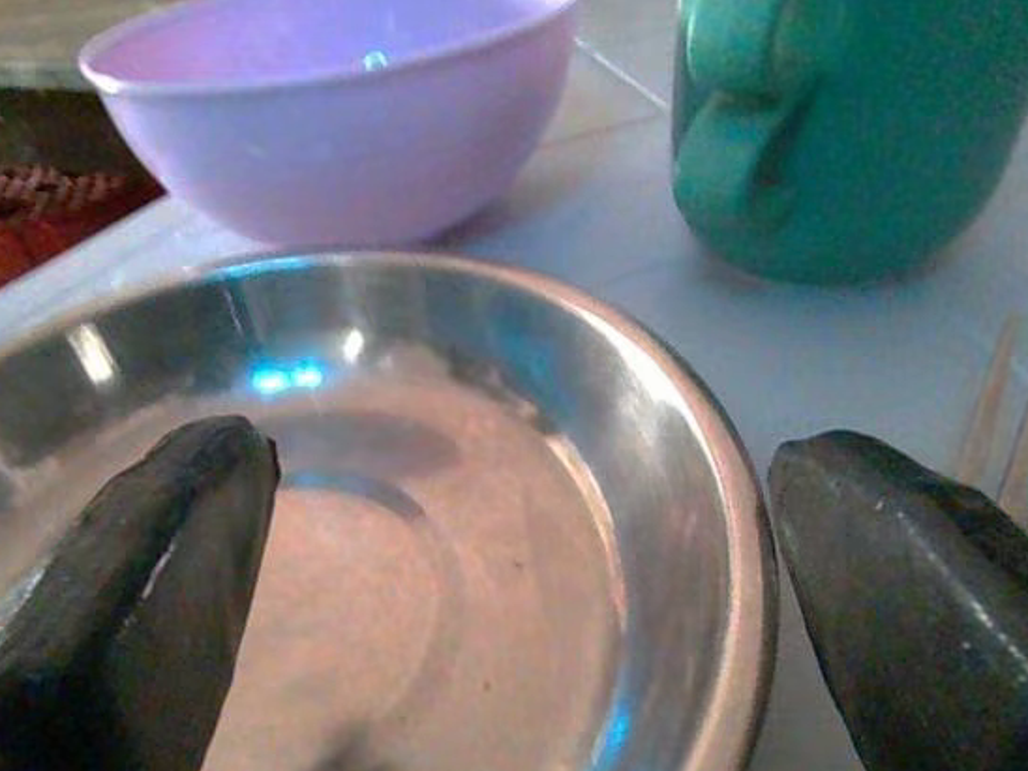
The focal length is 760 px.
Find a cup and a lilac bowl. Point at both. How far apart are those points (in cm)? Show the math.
Cup: at (845, 126), depth ≈ 15.1 cm
Lilac bowl: at (319, 119), depth ≈ 17.6 cm
Gap in the image plane ≈ 11.0 cm
Depth gap = 17.6 − 15.1 = 2.5 cm
Distance = √(gap in the image plane² + depth gap²) = √(11.0² + 2.5²) = 11.3 cm
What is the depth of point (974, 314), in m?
0.17
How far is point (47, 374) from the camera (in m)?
0.17
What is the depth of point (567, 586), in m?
0.13
